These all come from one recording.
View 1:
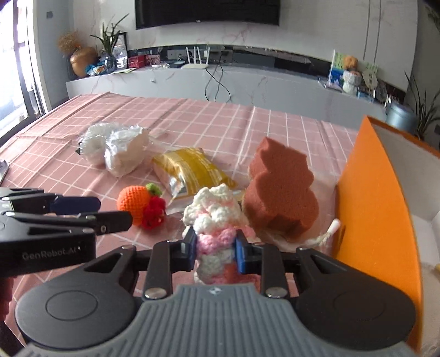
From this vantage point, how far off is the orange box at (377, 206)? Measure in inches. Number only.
4.6

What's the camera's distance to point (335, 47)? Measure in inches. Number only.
43.7

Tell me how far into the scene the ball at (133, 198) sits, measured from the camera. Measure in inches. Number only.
7.7

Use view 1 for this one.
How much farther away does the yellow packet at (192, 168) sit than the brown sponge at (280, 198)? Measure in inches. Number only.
1.5

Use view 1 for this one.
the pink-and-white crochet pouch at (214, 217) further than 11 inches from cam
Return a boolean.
False

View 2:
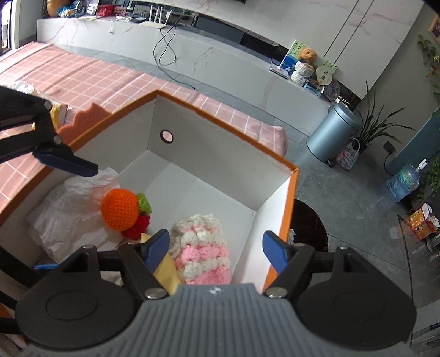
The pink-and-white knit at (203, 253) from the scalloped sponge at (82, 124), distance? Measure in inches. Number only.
10.1

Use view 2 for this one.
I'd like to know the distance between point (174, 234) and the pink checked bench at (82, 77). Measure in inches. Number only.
19.4

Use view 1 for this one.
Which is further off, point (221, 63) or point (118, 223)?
point (221, 63)

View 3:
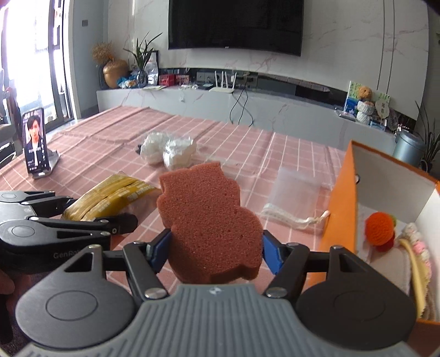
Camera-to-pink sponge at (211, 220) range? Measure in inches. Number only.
5.3

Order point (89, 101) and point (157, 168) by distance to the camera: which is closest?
point (157, 168)

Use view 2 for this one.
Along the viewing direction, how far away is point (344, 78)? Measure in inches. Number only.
49.9

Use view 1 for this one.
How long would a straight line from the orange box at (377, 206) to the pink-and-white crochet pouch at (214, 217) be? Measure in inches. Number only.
4.7

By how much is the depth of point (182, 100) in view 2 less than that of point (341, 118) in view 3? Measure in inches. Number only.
40.2

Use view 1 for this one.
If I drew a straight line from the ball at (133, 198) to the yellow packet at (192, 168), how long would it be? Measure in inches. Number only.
2.8

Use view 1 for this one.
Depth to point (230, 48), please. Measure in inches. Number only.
54.8

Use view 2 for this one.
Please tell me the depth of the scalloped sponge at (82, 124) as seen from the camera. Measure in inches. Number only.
10.0

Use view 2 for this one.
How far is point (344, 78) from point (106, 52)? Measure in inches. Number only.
79.3

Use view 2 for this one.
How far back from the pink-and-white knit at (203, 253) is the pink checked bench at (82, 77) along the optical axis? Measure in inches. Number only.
7.9

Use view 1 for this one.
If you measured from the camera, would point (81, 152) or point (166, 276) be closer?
point (166, 276)

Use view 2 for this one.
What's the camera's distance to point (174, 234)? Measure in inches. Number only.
8.3

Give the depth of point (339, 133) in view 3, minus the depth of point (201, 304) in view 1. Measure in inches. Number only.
50.4

